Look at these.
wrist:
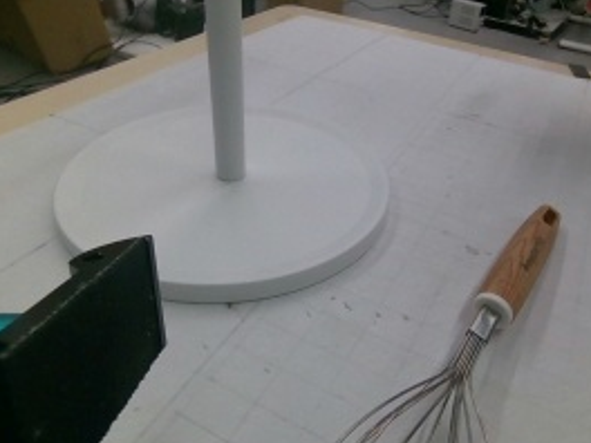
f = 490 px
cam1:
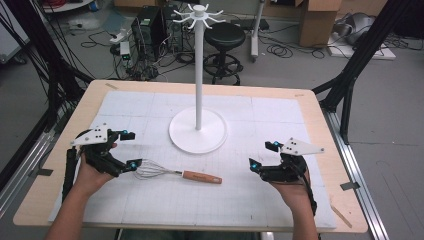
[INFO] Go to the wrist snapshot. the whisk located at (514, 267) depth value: 0.240 metres
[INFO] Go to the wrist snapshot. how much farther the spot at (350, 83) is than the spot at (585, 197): 0.153 metres
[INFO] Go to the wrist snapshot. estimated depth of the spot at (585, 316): 0.243 metres
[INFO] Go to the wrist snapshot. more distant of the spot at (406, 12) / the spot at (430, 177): the spot at (406, 12)
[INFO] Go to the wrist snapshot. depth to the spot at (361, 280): 0.262 metres
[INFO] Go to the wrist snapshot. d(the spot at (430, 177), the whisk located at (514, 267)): 0.125 metres
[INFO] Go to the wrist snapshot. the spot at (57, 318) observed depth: 0.066 metres
